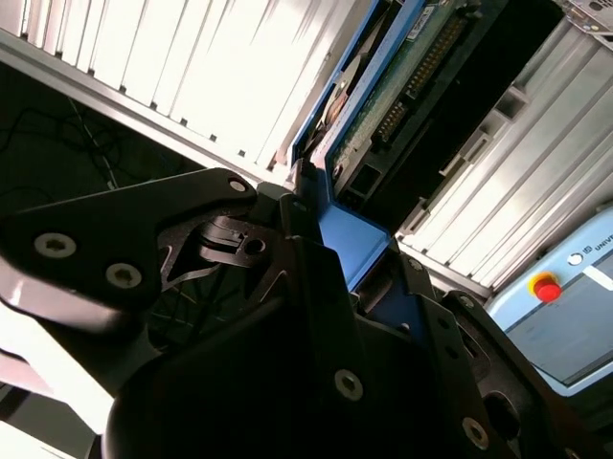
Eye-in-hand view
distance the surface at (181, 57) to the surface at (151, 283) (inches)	17
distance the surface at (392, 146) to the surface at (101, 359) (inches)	4
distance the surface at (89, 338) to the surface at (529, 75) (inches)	19
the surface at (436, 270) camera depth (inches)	21
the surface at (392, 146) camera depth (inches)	5
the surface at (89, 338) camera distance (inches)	3
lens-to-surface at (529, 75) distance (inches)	16
